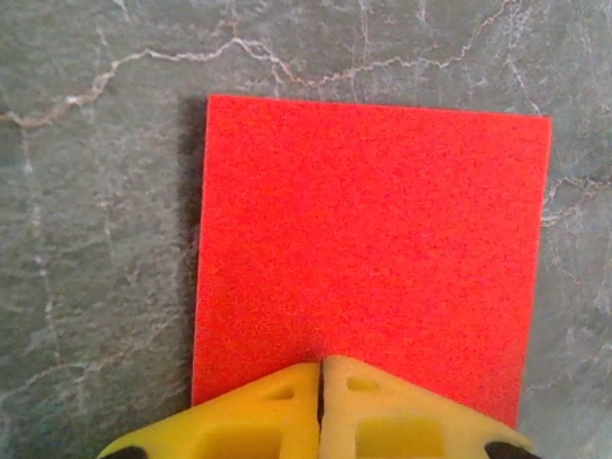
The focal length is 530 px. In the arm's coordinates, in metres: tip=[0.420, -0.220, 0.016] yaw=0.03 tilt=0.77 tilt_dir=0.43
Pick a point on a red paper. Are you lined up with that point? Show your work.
Red paper: pixel (370, 230)
Spot straight below the gripper: (320, 382)
Error right in the picture ≈ 0.007 m
Error up in the picture ≈ 0.028 m
Picture right, in the arm's axes = (cos(yaw), sin(yaw)) = (cos(0.03), sin(0.03)) = (1.000, 0.030)
Picture up, in the arm's axes = (-sin(yaw), cos(yaw)) = (-0.030, 1.000)
Move = error right · picture right + error up · picture up = 0.007 · (1.000, 0.030) + 0.028 · (-0.030, 1.000) = (0.006, 0.028) m
New position = tip + move = (0.420, -0.220) + (0.006, 0.028) = (0.426, -0.192) m
Length of the move = √(0.006² + 0.028²) = 0.029 m
Lined up (within 0.02 m)? 0.029 ≥ 0.02, so no
